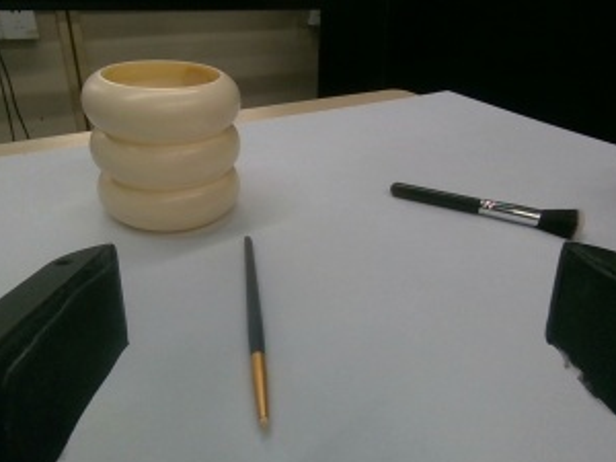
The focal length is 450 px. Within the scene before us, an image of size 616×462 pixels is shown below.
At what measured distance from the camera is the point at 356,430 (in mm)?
194

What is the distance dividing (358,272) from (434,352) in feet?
0.241

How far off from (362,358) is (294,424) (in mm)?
52

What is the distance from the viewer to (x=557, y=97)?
1.091 meters

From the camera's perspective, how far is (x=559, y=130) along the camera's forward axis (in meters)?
0.586

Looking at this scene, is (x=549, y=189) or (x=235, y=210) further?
(x=549, y=189)

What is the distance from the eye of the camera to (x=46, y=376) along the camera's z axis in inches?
2.50

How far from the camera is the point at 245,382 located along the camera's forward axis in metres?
0.209

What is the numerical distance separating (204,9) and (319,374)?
1.151 metres

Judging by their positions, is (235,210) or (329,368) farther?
(235,210)

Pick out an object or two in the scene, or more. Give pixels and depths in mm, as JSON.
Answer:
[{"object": "holder", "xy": [161, 142], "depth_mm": 271}, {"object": "thin brush", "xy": [253, 327], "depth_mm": 233}]

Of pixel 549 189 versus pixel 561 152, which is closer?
pixel 549 189

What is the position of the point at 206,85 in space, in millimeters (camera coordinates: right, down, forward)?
(-64, -92, 279)

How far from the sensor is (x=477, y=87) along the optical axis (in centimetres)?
128.7

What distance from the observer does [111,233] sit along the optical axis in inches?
11.92

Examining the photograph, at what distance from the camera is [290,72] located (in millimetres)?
1920

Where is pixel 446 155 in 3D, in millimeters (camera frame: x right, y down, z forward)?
(148, -81, 482)

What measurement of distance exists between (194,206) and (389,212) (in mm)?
156
